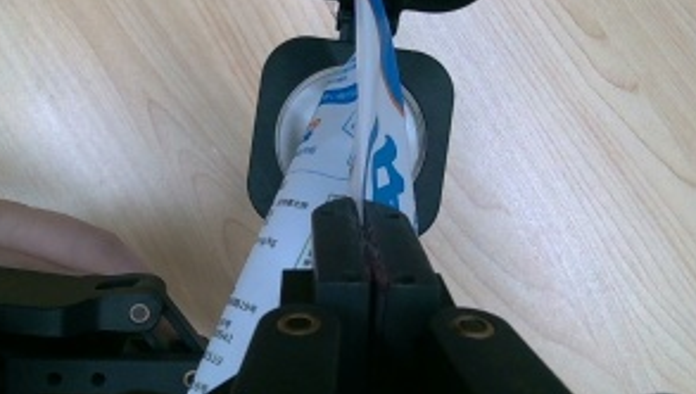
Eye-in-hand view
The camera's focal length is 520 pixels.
Prompt: How much distance separates the camera from the spot at (288, 338)?
Response: 2.7 inches

Prompt: Find the distance between the spot at (492, 15) and the camera.
Response: 11.3 inches

Prompt: I'm wondering how far the spot at (288, 338) is from the spot at (388, 202).
Response: 3.3 inches

Prompt: depth of the spot at (388, 202)
Response: 5.8 inches

